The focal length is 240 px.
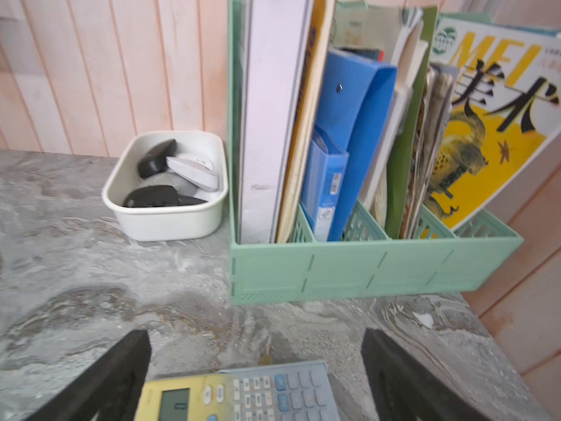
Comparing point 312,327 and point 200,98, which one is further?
point 200,98

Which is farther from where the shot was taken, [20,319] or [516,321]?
[516,321]

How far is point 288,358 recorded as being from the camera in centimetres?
24.3

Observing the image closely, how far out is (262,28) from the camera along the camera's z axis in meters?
0.173

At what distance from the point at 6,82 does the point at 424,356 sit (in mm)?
774

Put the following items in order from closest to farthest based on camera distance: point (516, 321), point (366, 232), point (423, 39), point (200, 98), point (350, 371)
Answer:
point (423, 39), point (350, 371), point (366, 232), point (516, 321), point (200, 98)

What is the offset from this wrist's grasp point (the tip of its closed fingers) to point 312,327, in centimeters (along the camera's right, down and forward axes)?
(4.4, 7.3, 17.6)

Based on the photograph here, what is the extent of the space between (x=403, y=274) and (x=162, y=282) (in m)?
0.292

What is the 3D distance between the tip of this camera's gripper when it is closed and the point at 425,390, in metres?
0.055

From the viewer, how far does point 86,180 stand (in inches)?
16.36

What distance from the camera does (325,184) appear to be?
22.8 centimetres

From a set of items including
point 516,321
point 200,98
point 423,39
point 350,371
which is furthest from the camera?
point 200,98

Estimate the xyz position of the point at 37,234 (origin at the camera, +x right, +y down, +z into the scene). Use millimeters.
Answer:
(-351, 33, 306)

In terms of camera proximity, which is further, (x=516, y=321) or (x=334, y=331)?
(x=516, y=321)

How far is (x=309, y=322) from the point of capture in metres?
0.275

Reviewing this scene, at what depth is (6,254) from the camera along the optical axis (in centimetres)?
27.5

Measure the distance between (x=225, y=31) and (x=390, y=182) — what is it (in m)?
0.343

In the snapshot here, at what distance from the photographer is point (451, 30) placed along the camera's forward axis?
1.059ft

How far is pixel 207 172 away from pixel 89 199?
0.688 ft

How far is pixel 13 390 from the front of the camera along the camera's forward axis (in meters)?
0.182

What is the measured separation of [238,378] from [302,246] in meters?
0.123

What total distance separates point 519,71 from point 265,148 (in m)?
0.294

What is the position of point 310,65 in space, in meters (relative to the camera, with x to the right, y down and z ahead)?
(0.024, -0.113, 0.199)

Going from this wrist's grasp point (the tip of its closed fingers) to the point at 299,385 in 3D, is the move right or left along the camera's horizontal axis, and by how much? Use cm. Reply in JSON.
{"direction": "right", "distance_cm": 2.5}

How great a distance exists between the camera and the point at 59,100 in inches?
16.31

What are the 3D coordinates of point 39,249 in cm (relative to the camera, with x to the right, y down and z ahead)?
(-32.7, 4.9, 28.8)

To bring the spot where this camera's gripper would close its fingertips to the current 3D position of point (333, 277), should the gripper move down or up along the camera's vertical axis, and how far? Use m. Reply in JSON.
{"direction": "down", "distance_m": 0.021}
